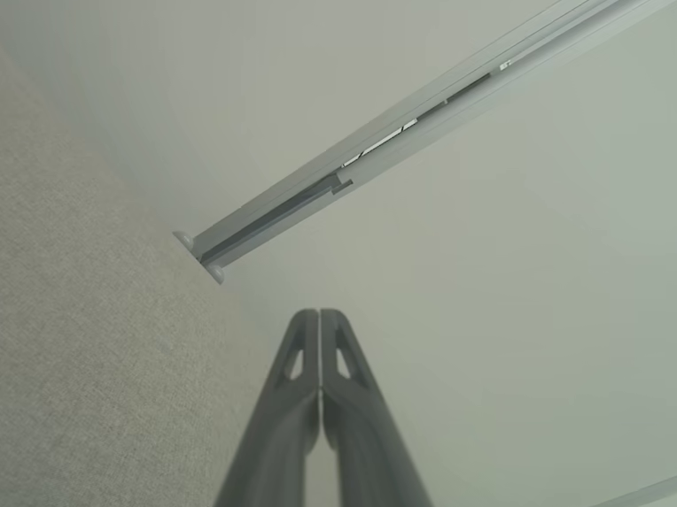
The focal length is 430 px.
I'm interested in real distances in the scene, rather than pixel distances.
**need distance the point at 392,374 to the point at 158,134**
23.2 inches

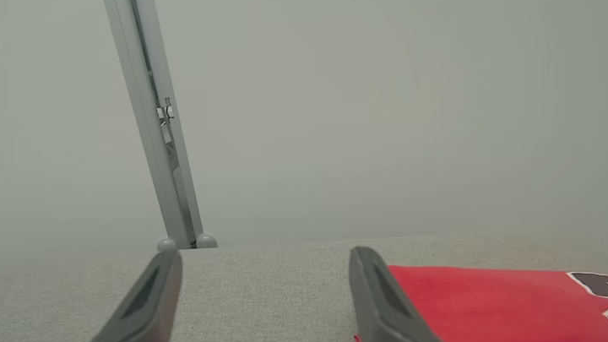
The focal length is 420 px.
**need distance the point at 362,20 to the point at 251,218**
14.9 inches

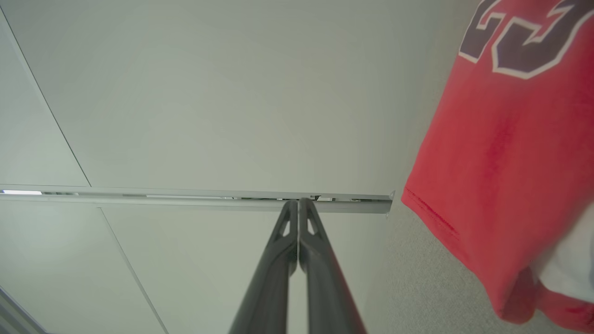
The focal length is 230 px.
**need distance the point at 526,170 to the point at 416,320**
10.6 inches

